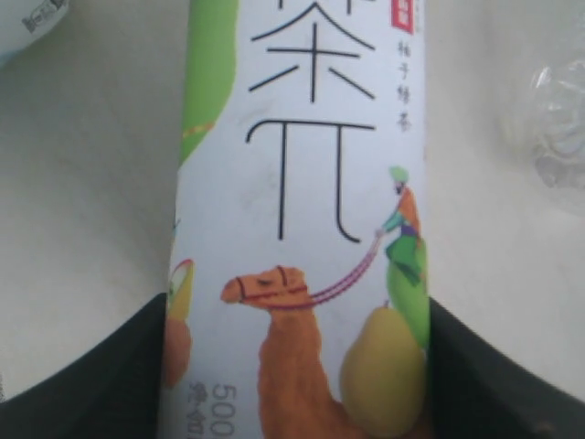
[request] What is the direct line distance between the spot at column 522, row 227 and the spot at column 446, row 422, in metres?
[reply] It's about 0.095 metres.
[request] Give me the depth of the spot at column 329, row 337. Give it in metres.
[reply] About 0.082 metres from the camera.
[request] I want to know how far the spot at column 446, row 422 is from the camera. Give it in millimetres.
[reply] Approximately 90 millimetres.
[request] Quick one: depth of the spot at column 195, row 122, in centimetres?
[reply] I'd say 9.3 centimetres.
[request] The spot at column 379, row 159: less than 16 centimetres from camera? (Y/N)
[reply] Y.
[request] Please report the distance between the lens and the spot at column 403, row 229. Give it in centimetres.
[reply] It's 9.1 centimetres away.
